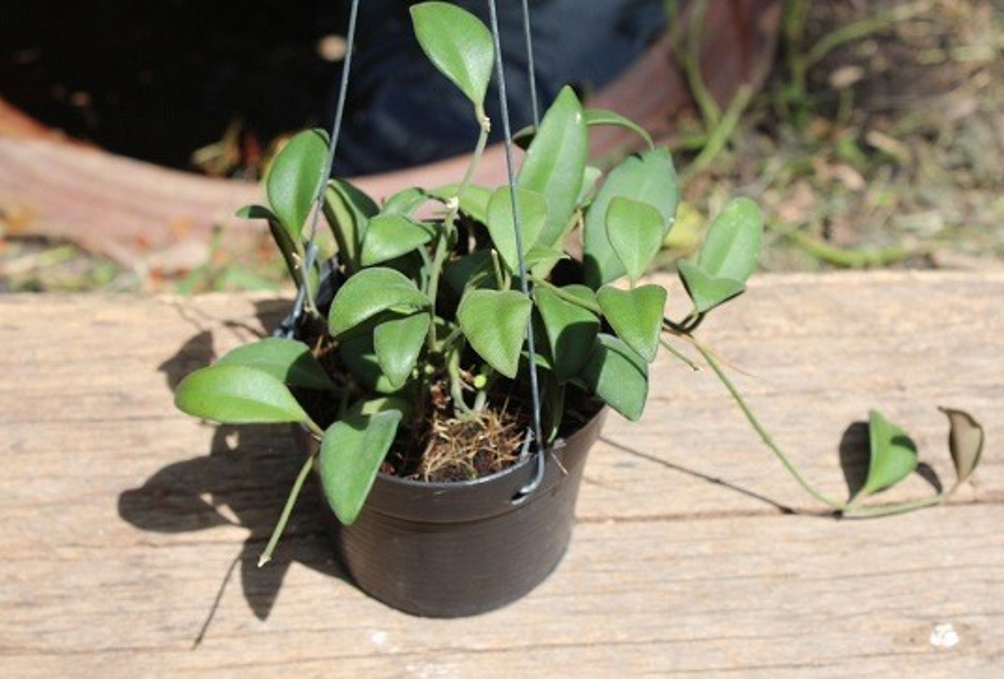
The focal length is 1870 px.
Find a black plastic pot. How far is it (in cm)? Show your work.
Location: (464, 534)
Edges: (352, 575), (576, 492)
Apparent size = sqrt((576 - 352)^2 + (575 - 492)^2) = 239 px
True size ≈ 9.8 cm
Depth = focal length * true size / apparent size = 1870 * 9.8 / 239 = 76.7 cm
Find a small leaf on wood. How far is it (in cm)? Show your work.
Location: (238, 397)
Edges: (178, 388), (309, 418)
Apparent size = sqrt((309 - 178)^2 + (418 - 388)^2) = 134 px
True size ≈ 5.1 cm
Depth = focal length * true size / apparent size = 1870 * 5.1 / 134 = 71.2 cm
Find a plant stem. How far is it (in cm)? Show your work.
Location: (763, 431)
Edges: (690, 337), (836, 509)
Apparent size = sqrt((836 - 690)^2 + (509 - 337)^2) = 226 px
True size ≈ 9.7 cm
Depth = focal length * true size / apparent size = 1870 * 9.7 / 226 = 80.3 cm
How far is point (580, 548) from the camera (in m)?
0.829
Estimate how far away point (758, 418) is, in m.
0.878
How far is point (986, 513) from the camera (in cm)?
84.5
